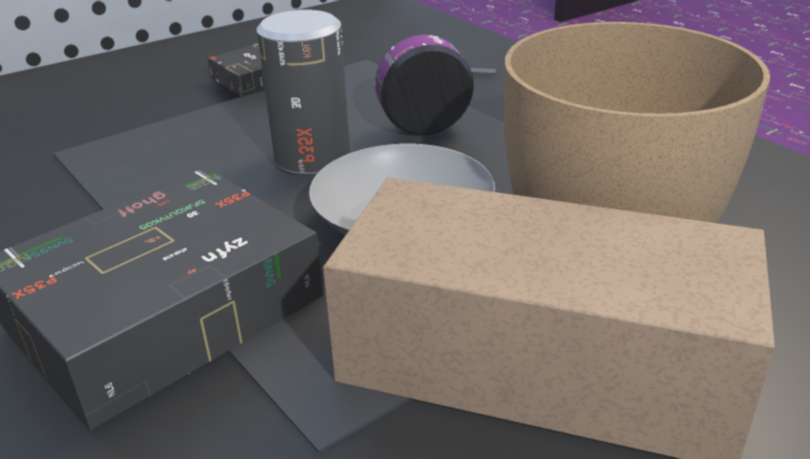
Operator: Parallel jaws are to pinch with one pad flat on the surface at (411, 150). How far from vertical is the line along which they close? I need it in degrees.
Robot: 62 deg
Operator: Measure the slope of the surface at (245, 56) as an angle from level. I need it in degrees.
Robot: 0 deg
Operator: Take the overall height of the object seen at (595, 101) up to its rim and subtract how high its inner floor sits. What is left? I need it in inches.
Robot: 4.6 inches
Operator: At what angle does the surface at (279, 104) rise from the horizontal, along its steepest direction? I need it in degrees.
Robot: 90 deg
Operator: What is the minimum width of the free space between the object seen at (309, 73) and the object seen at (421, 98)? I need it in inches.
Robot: 1.4 inches
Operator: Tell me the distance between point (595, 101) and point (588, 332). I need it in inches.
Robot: 11.4 inches
